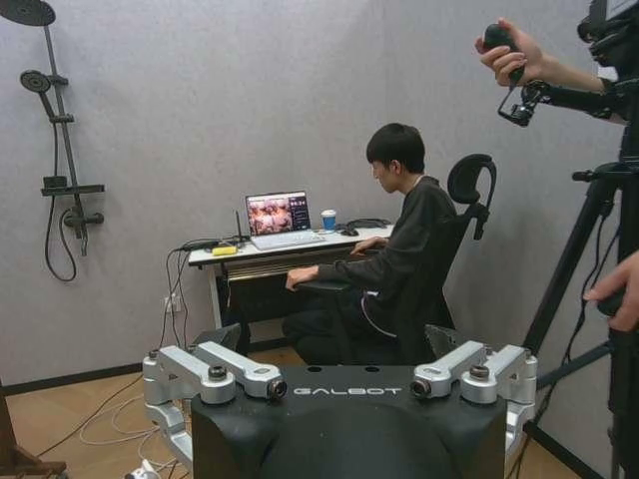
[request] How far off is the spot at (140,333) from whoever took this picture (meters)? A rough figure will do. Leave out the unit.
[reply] 2.30
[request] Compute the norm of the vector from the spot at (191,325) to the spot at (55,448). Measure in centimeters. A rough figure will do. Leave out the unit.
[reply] 86
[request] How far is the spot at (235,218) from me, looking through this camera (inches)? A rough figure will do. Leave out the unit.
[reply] 92
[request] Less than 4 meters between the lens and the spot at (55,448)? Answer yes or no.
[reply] Yes.
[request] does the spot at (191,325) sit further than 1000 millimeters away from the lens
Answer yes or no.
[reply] Yes.
